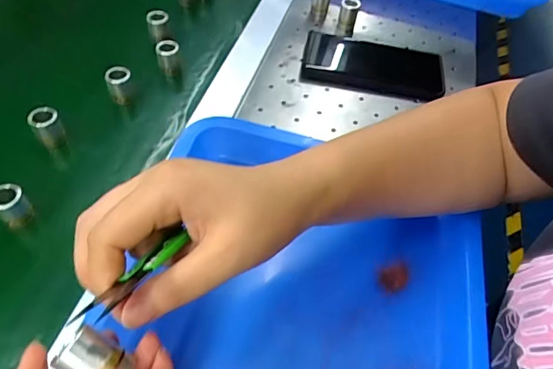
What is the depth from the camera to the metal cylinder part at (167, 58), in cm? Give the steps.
Edge pixels: (166, 39), (168, 76)
Physical span across the line of sight ≈ 4.0 cm
Span in the image = √((168 - 166)² + (76 - 39)²) = 37 px
Focal length ≈ 430 px
Depth = focal length · physical span / span in the image = 430 · 4.0 / 37 = 46.5 cm
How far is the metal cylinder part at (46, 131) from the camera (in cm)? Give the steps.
Edge pixels: (35, 108), (58, 147)
Physical span across the line of sight ≈ 4.2 cm
Span in the image = √((58 - 35)² + (147 - 108)²) = 45 px
Depth = focal length · physical span / span in the image = 430 · 4.2 / 45 = 40.1 cm
